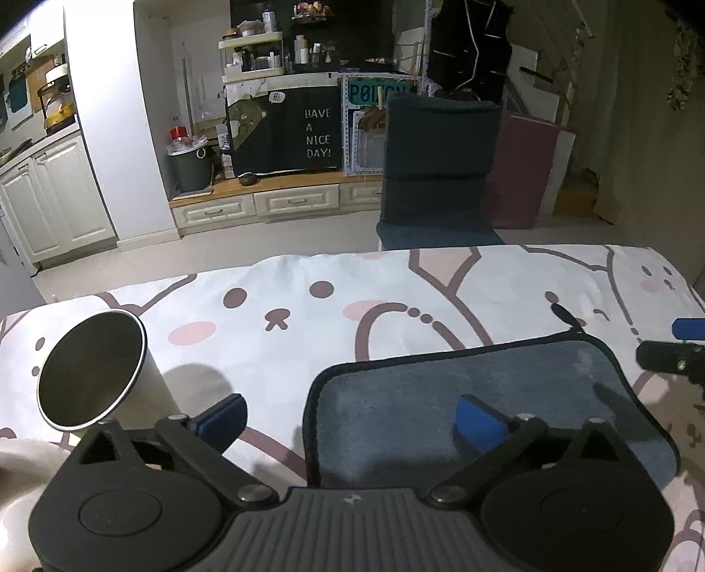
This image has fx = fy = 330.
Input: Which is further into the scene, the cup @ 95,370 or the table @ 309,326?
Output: the table
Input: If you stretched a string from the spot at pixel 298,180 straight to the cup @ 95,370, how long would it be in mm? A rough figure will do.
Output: roughly 1777mm
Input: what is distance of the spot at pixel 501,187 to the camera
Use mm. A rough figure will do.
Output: roughly 1631mm
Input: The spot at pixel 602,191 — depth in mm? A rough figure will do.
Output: roughly 2004mm
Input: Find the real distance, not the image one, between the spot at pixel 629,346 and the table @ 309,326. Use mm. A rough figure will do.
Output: roughly 361mm
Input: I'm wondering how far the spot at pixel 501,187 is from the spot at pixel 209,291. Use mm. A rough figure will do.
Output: roughly 1808mm
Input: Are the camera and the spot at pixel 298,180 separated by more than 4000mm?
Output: nope
